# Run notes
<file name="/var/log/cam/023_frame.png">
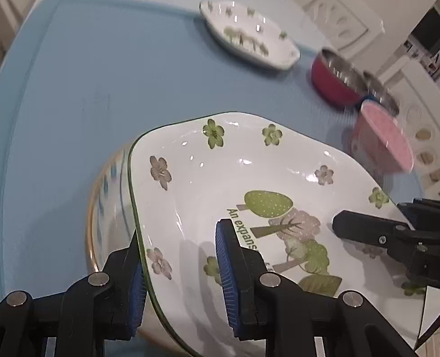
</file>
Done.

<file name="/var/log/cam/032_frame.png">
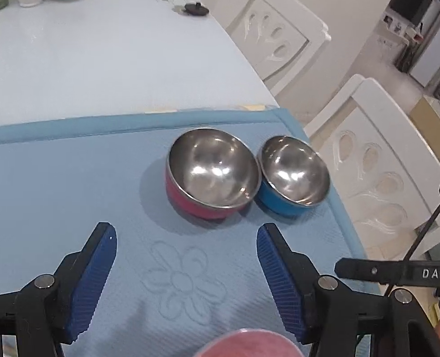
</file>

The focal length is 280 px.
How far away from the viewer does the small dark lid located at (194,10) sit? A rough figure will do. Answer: 28 inches
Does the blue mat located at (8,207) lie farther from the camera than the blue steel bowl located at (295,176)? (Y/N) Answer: N
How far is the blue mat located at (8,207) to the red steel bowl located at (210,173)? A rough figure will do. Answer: 11 inches
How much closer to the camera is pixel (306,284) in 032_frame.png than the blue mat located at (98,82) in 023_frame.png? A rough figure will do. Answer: 7 inches
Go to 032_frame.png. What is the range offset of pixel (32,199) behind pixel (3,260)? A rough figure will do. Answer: 2 inches
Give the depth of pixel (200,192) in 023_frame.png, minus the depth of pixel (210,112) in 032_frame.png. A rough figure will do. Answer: -12 inches
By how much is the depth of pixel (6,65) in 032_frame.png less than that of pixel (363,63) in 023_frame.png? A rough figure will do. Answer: 44 inches
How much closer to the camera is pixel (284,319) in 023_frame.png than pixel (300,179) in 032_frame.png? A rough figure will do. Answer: 13 inches
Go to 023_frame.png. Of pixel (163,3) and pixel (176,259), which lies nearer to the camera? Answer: Pixel (176,259)
